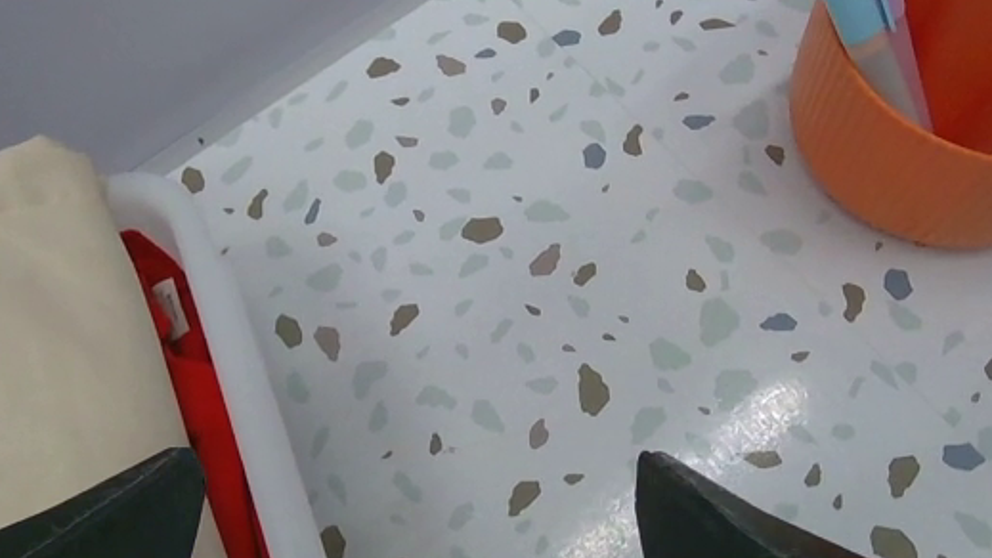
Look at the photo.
### What's the fingertip-to-target distance if the target is the white basket at (278, 520)?
(A) 7.9 inches (B) 4.4 inches (C) 2.5 inches (D) 14.0 inches
B

### Still short of the tub at (905, 167) after the jaws advance 3 inches straight ahead?
(A) Yes (B) No
A

### What's the lateral misalignment of the tub at (905, 167) relative to the jaws?
(A) right by 7.2 inches (B) left by 7.2 inches
A

